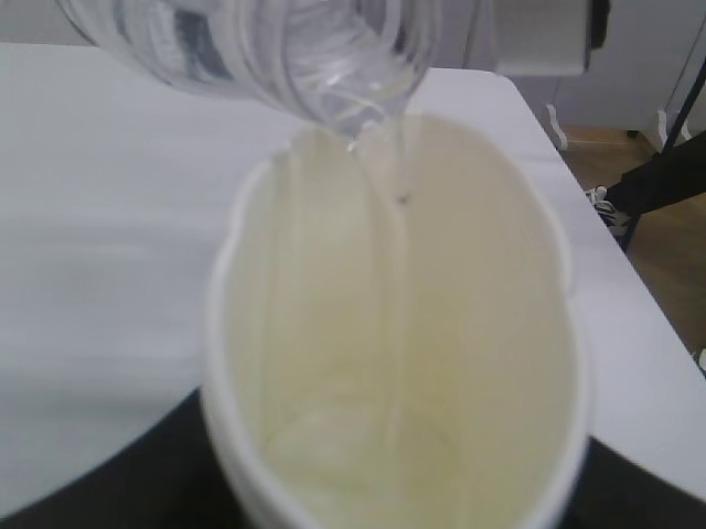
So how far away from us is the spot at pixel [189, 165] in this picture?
33 cm
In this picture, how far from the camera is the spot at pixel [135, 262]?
25 cm
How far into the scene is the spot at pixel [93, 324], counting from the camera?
22 cm
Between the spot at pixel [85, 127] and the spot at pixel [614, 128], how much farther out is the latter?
170 cm
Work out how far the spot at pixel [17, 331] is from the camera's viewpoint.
22 cm
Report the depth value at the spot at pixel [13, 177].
30 cm
